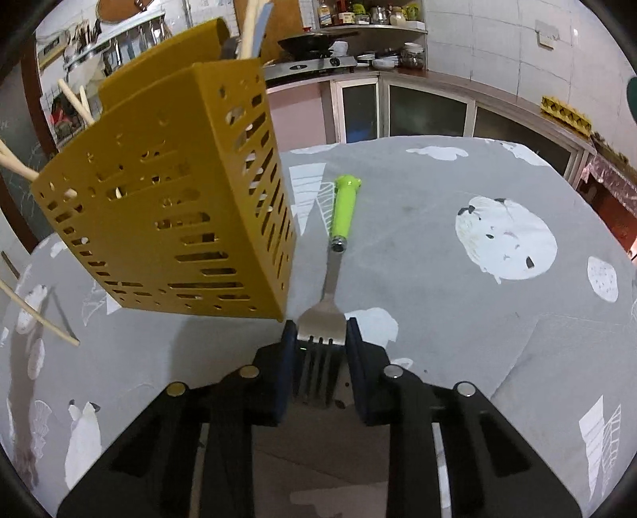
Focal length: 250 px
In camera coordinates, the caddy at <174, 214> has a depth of 8.5 cm.
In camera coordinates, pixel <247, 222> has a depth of 9.1 cm.
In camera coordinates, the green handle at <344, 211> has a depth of 17.8 cm.
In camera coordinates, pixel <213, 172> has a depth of 7.2 cm.
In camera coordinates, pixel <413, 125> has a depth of 108.0 cm.
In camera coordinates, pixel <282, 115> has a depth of 94.0 cm.
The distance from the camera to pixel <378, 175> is 21.5 cm.
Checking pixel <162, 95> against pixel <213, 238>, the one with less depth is pixel <162, 95>.
